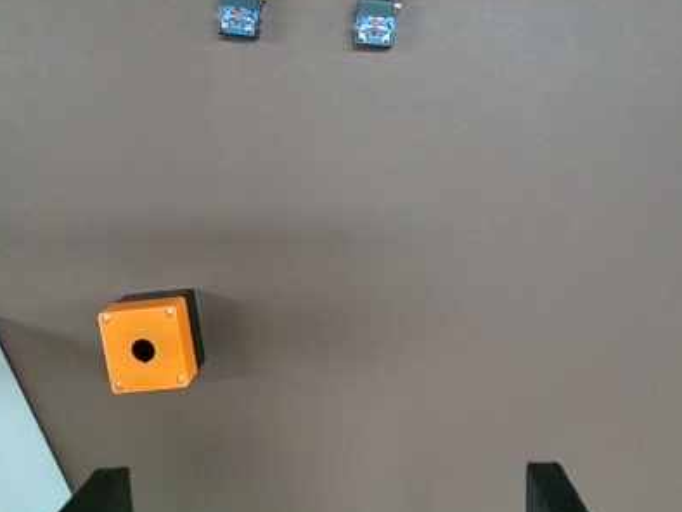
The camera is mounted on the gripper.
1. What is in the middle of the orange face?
Hole
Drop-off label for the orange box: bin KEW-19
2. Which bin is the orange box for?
The orange box goes in bin KEW-19.
3. How far away does the spot at <374, 0> sit from the point where this was shot? I need it in mm. Format: JSON
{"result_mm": 576}
4. how far between the orange box at <151, 346> and the spot at <374, 0>
I need it in mm. Format: JSON
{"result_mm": 371}
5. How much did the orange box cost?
Can't tell from the photo.
6. At what distance from the camera does the surface at <547, 102> appear? I need it in mm. Format: JSON
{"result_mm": 611}
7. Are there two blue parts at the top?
Yes, two blue parts are at the top edge.
8. what depth is the orange box at <151, 346> at
I need it in mm. Format: JSON
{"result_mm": 628}
